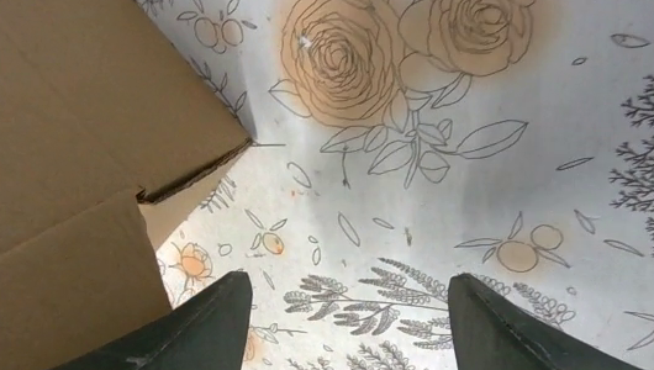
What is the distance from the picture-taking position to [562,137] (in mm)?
134

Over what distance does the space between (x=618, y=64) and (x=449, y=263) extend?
7.5cm

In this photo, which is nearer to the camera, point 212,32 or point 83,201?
point 83,201

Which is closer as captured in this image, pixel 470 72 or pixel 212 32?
pixel 470 72

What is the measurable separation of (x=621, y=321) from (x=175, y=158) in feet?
0.444

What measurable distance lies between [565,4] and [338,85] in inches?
2.56

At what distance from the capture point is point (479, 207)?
15.3 cm

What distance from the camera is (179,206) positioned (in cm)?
17.4

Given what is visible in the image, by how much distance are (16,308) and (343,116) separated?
99 mm

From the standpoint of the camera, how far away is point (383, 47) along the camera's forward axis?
0.149 meters

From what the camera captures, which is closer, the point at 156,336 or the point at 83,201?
the point at 156,336

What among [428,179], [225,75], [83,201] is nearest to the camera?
[83,201]

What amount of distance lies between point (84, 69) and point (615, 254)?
154 mm

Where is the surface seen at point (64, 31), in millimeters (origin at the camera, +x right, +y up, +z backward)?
(-73, 43, -155)

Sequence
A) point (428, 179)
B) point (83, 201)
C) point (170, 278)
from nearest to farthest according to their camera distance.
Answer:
point (83, 201), point (428, 179), point (170, 278)

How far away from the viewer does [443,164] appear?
0.153 metres

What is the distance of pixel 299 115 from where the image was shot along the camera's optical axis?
0.563 feet

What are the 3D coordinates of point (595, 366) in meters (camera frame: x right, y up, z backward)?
(0.041, -0.028, -0.077)

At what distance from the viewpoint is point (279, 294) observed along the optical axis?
211 mm

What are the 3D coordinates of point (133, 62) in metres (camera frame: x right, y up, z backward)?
(-0.058, 0.037, -0.166)

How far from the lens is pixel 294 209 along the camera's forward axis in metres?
0.189

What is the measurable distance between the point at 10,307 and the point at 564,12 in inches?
5.41

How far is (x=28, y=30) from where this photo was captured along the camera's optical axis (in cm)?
14.7
